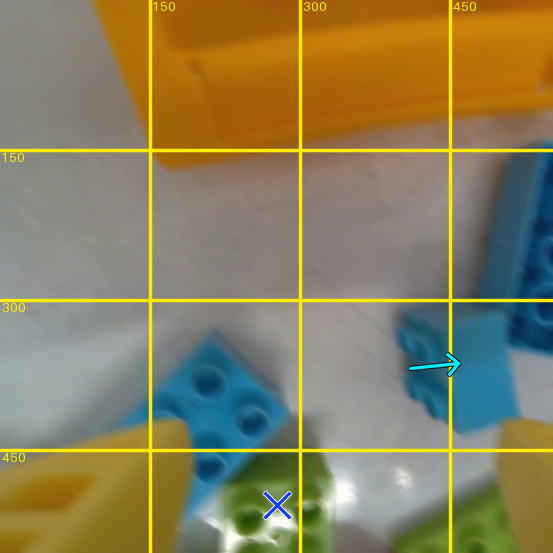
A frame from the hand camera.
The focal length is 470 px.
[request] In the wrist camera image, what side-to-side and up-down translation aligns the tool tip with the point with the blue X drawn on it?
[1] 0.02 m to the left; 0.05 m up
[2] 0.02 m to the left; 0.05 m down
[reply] [2]
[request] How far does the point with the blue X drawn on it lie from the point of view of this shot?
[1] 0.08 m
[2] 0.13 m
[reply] [2]
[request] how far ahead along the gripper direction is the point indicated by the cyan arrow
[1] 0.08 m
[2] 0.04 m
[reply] [2]
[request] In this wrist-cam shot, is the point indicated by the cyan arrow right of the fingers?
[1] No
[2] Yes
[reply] [2]
